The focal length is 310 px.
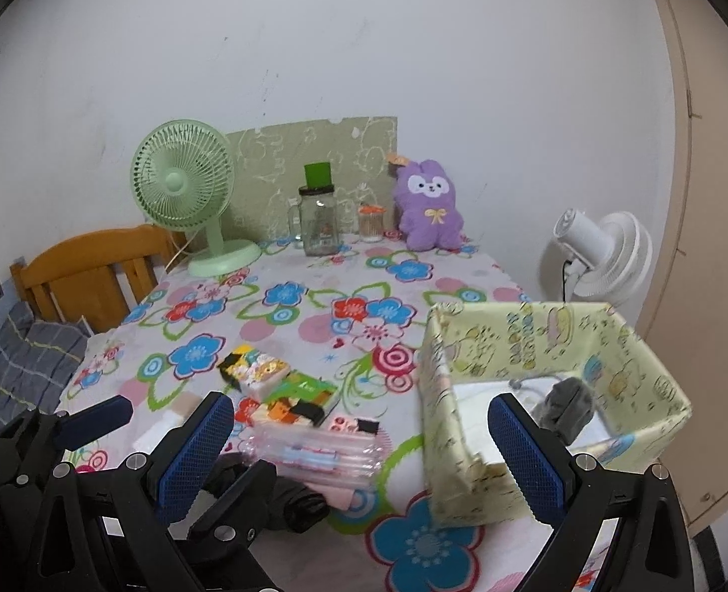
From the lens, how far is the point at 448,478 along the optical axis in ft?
0.442

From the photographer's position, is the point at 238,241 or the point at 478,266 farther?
the point at 238,241

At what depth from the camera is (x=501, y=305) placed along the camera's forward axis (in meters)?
0.245

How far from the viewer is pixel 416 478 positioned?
0.212 meters

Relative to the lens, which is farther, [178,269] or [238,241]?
[238,241]

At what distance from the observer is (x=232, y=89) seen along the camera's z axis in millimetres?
548

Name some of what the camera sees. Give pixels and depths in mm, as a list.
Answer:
- white fan (596, 258): 603 mm
- yellow patterned box (463, 466): 124 mm

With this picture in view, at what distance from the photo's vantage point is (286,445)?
0.691 feet

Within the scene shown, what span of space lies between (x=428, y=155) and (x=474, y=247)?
245 mm

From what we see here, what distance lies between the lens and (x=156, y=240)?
2.177 feet

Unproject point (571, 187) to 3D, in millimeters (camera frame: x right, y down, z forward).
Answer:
(592, -316, 699)

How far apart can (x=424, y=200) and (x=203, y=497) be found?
1.985 feet

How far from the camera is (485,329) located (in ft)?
0.824

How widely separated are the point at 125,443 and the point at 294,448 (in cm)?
20.4

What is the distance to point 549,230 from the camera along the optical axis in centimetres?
76.3

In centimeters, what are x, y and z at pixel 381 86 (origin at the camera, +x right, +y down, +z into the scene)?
(4.0, -47.2, 58.0)

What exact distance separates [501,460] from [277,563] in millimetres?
189

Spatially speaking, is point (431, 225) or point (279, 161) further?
point (279, 161)
